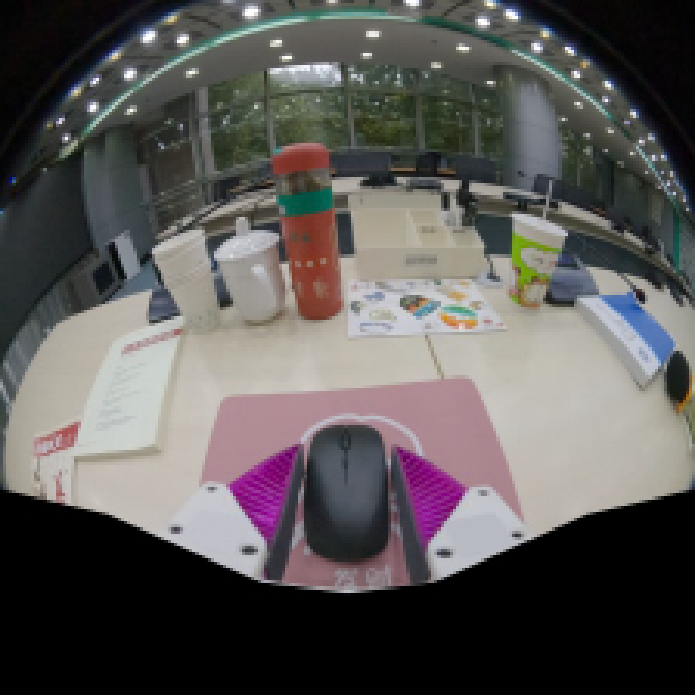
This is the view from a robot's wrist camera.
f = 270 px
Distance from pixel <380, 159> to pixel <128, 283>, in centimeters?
about 365.0 cm

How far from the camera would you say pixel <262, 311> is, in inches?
about 13.5 in

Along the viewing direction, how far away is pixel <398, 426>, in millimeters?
about 225 mm

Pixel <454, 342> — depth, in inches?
about 12.0 in

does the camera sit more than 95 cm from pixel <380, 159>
yes

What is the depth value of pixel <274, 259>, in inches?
about 12.6 in

